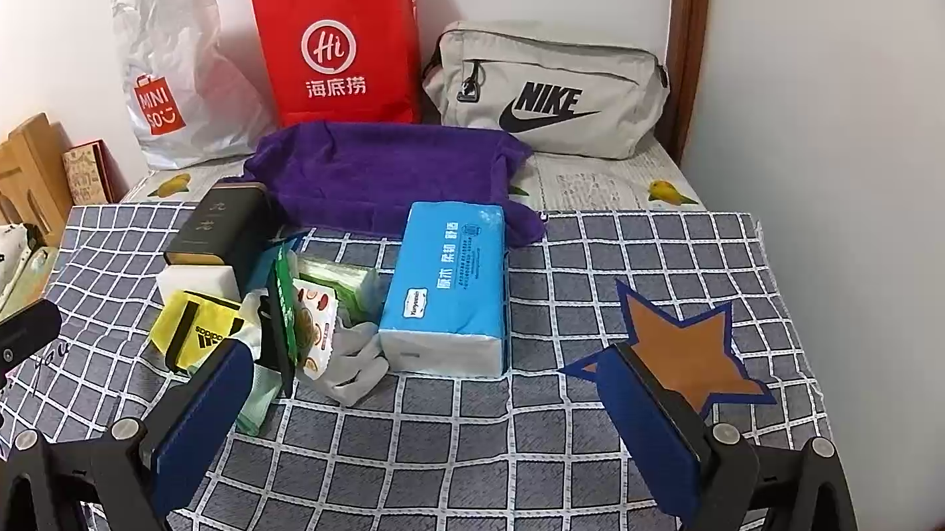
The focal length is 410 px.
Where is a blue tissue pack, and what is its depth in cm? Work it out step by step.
Position in the image: (443, 315)
Opposite edges: (389, 288), (505, 290)
Apparent size = sqrt((505 - 389)^2 + (290 - 288)^2) = 116 px
Real size ≈ 8.7 cm
Distance = focal length * real size / apparent size = 410 * 8.7 / 116 = 30.7 cm
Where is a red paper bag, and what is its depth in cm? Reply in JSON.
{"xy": [340, 37], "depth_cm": 53.5}
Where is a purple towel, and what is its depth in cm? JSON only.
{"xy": [358, 178], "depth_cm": 53.6}
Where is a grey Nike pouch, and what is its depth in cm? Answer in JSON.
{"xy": [564, 91], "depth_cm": 52.3}
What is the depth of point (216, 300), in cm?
32.5
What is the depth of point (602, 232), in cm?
41.1
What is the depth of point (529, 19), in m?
0.622
